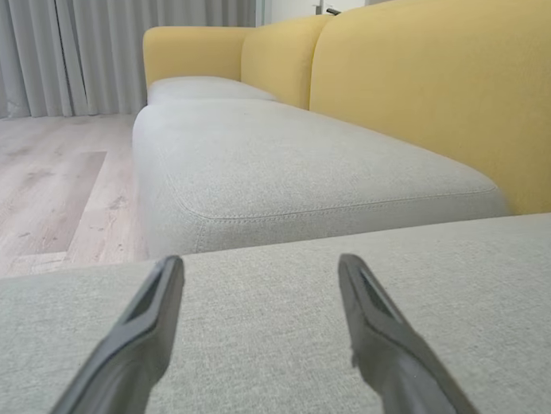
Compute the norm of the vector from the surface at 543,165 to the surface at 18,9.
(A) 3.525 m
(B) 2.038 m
(A)
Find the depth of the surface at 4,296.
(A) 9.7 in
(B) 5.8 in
(A)
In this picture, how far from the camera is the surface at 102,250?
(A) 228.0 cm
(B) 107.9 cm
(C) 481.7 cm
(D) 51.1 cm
(B)
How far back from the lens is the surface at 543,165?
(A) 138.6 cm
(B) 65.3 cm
(B)
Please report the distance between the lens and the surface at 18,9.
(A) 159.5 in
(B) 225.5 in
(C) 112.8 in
(C)
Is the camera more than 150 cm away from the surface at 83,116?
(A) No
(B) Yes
(B)
